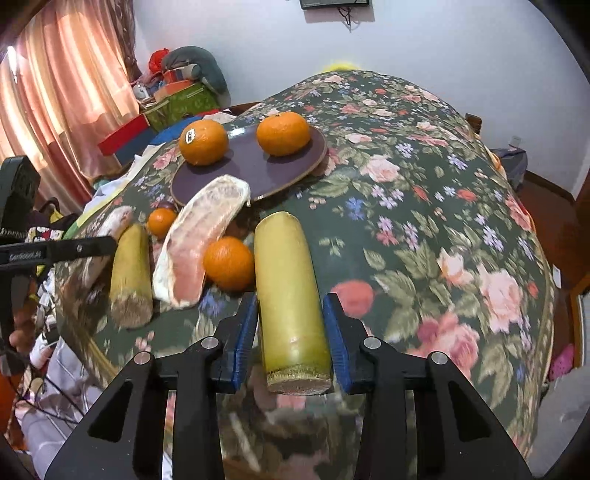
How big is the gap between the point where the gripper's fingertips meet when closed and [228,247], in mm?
54

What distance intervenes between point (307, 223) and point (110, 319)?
0.629 ft

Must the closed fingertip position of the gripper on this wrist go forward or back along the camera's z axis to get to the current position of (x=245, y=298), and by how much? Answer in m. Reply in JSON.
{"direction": "back", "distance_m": 0.018}

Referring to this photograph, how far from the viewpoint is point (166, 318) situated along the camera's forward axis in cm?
14.3

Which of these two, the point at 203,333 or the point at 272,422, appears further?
the point at 203,333

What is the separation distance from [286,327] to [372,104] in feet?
1.698

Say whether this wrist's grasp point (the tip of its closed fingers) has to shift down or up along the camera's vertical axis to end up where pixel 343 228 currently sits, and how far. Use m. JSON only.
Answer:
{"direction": "up", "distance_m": 0.049}

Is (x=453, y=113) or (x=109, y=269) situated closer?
(x=109, y=269)

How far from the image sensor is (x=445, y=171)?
0.213 meters

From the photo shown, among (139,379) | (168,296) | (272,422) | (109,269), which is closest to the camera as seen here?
(139,379)

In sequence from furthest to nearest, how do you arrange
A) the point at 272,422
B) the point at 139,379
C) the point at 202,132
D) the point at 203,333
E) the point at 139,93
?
the point at 139,93 → the point at 202,132 → the point at 203,333 → the point at 272,422 → the point at 139,379

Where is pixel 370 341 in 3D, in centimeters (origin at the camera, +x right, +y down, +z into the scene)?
(3.1, 3.6, 7.6)

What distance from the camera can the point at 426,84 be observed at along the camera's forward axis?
36.63 inches

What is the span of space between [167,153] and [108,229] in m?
0.226

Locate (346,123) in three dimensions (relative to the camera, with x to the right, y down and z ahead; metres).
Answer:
(0.094, -0.194, 0.322)

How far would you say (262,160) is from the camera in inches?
10.49

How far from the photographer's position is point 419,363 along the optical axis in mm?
64

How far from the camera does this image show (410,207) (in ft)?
0.593

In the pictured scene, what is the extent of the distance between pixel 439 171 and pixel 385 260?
158 mm

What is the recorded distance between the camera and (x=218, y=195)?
0.554ft

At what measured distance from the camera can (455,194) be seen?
0.192 meters

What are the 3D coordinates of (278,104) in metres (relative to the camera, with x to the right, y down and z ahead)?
(-0.025, -0.385, 0.542)

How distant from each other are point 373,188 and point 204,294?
169 millimetres

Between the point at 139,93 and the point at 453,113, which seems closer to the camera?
the point at 453,113

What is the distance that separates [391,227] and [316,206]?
0.065m

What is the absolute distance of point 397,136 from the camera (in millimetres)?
258

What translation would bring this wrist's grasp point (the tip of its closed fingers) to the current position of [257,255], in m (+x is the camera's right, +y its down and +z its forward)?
(-0.020, -0.030, 0.011)
